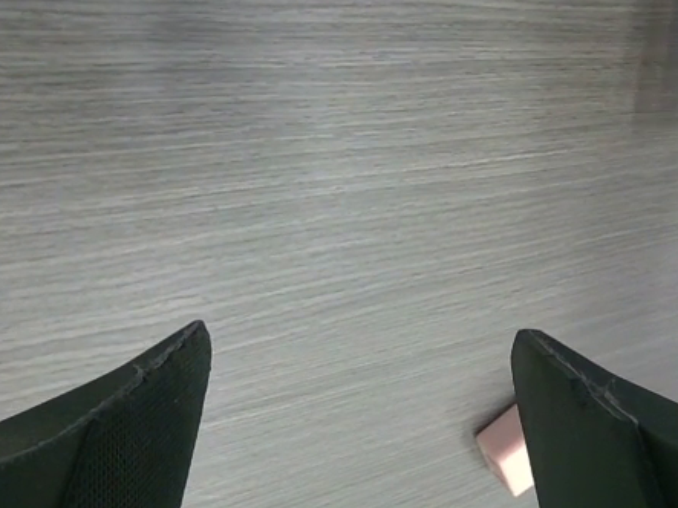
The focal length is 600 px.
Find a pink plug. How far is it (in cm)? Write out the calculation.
Position in the image: (502, 439)
Edge pixels: (496, 419), (513, 495)
Apparent size = √((513 - 496)² + (495 - 419)²) = 78 px
Physical size ≈ 4.4 cm
Depth = focal length · physical size / apparent size = 600 · 4.4 / 78 = 33.8 cm
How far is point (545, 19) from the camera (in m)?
0.27
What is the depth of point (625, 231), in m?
0.34
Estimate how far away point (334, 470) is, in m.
0.30
